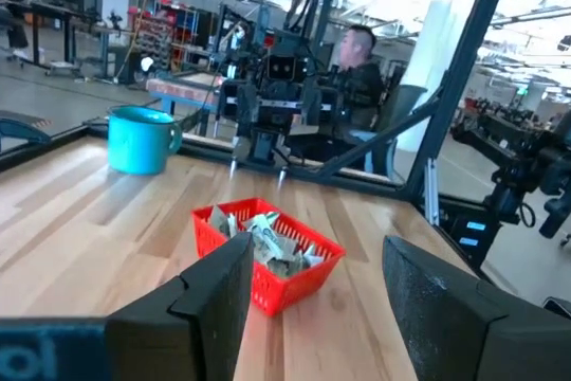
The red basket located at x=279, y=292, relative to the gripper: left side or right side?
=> Left.
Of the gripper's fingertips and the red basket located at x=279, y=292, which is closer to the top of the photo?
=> The gripper's fingertips.
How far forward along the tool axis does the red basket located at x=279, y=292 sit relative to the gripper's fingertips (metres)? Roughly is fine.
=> About 0.18 m.
